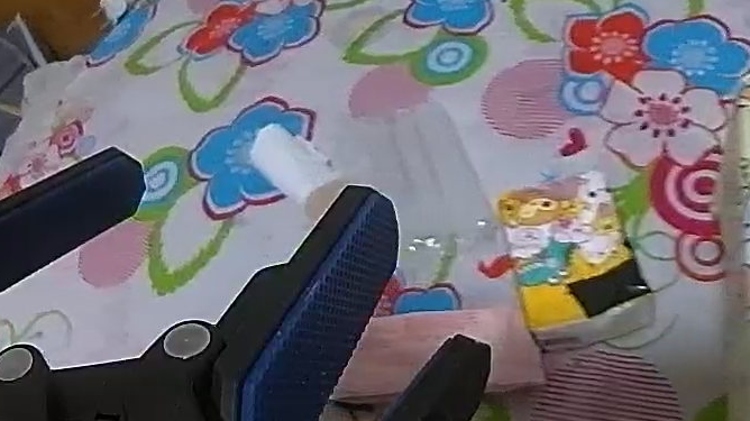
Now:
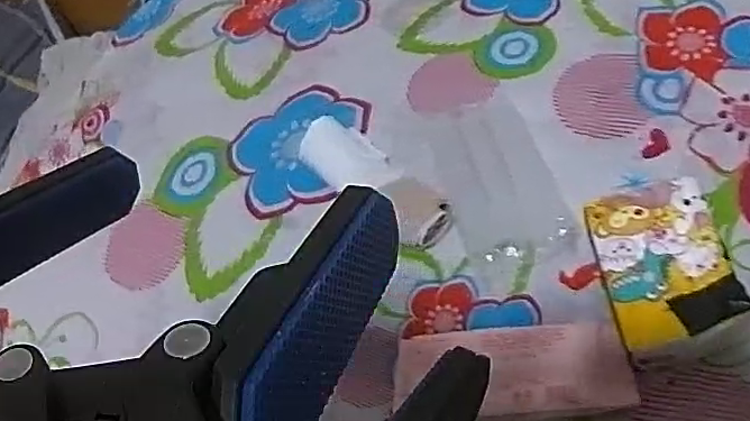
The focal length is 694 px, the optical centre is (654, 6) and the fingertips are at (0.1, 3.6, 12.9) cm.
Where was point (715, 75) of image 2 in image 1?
[635, 77]
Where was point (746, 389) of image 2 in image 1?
[646, 370]
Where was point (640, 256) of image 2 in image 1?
[545, 244]
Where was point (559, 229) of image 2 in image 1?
[478, 222]
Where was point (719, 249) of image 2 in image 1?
[619, 237]
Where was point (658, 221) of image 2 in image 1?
[565, 212]
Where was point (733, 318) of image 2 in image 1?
[630, 301]
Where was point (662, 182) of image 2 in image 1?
[571, 176]
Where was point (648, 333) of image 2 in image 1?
[550, 315]
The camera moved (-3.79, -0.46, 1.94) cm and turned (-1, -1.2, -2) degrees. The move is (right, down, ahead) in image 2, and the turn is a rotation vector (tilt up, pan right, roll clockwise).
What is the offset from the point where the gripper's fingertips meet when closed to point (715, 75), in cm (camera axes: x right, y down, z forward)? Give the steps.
Same point in image 1: (635, 77)
Lens distortion: small
Corrected for the turn = (635, 77) rotated by (1, 1.2, 2) degrees = (647, 64)
Parallax in x = 647 - 715 = -68 px
Pixels from centre = 647 - 654 = -7 px
Depth = (focal length * move right - pixels from centre * move ahead) / parallax = (694 * (-3.79) - (-7) * 1.94) / (-68) = (-2630.26 - (-13.58)) / (-68) = -2616.68 / (-68) = 38.5 cm
Right of the camera = (x - centre x) * depth / focal length = (715 - 654) * 38.5 / 694 = 3.4 cm
Down from the camera = (y - centre y) * depth / focal length = (75 - 6) * 38.5 / 694 = 3.8 cm
Offset = (right, down, depth) - fingertips = (3.4, 3.8, 38.5) - (0.1, 3.6, 12.9) = (3.3, 0.2, 25.6) cm
Would closing now pinch that exact spot? no
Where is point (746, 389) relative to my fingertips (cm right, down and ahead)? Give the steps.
Same point in image 1: (646, 370)
Lens distortion: too large to triangulate
Estimated depth ~ 23.6 cm
Right of the camera ~ 3.5 cm
Down from the camera ~ 14.7 cm
Offset = (right, down, depth) - fingertips = (3.5, 14.7, 23.6) - (0.1, 3.6, 12.9) = (3.4, 11.1, 10.7) cm
Would closing now pinch that exact spot? no
